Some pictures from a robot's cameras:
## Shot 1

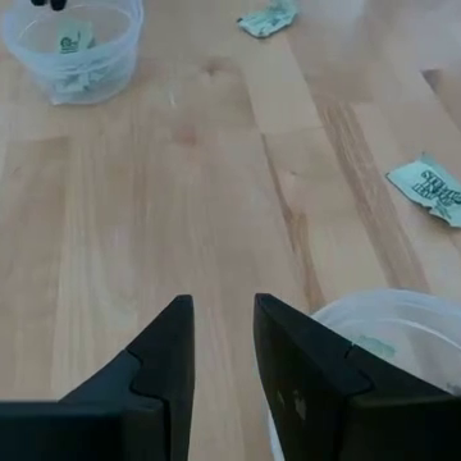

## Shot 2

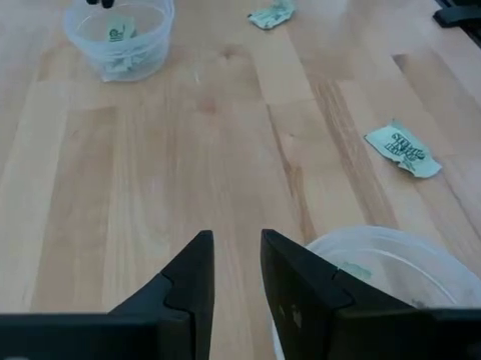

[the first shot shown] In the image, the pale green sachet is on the right.
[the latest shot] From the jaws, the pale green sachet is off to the right as seen in the photo.
